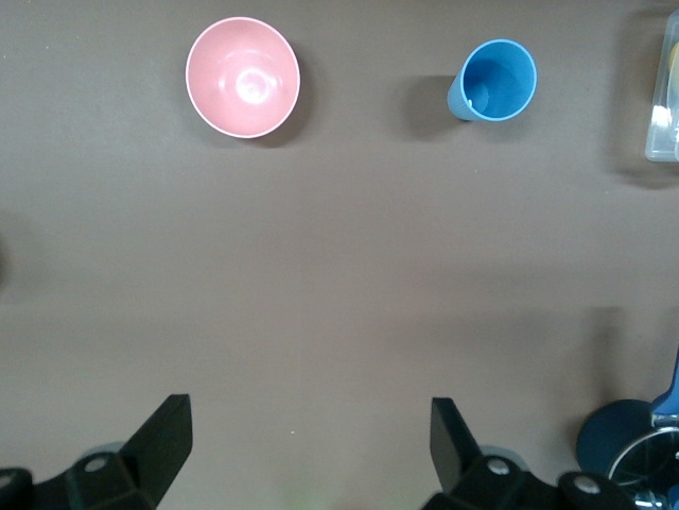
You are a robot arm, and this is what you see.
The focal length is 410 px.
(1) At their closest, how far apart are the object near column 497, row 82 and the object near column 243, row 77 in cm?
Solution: 17.9
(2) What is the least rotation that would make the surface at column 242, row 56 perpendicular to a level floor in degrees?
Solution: 64
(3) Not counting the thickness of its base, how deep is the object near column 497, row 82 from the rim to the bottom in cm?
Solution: 10.1
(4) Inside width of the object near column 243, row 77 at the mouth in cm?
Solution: 12.7
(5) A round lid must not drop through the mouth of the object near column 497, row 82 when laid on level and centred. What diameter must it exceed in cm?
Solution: 7.7
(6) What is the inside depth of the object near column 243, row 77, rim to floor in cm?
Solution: 4.0
